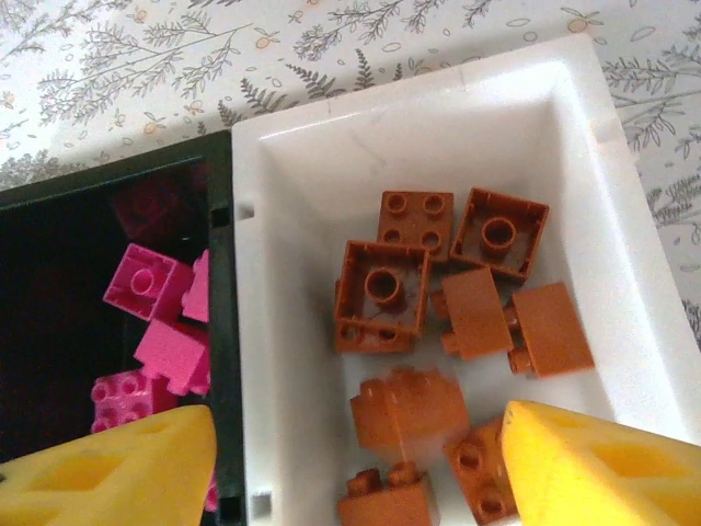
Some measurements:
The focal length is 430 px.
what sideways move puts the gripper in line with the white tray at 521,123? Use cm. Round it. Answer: 6 centimetres right.
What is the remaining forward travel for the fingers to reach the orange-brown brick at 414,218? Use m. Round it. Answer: About 0.11 metres.
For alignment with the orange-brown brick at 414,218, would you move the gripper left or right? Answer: Right.
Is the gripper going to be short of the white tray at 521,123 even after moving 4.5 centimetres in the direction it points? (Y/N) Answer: Y.
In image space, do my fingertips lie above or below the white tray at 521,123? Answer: Below.
